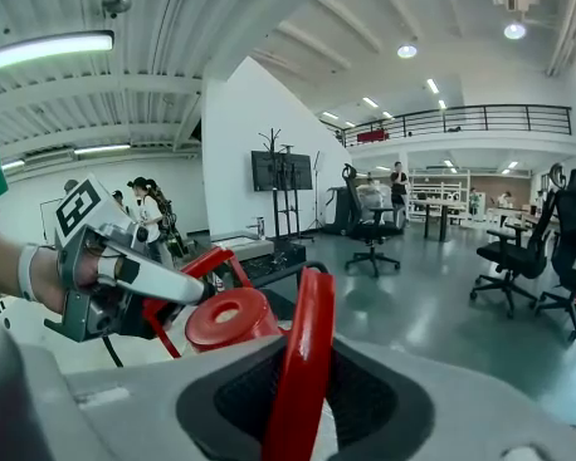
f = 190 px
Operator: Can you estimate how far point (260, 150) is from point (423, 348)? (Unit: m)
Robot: 3.386 meters
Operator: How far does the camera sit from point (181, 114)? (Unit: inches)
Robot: 120.5 inches
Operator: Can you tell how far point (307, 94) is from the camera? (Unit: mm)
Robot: 6134 millimeters
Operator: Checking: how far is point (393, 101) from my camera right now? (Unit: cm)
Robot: 532.3 centimeters
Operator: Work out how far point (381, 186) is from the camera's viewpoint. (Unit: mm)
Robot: 3095 millimeters
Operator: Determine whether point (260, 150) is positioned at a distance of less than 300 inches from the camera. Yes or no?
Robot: yes
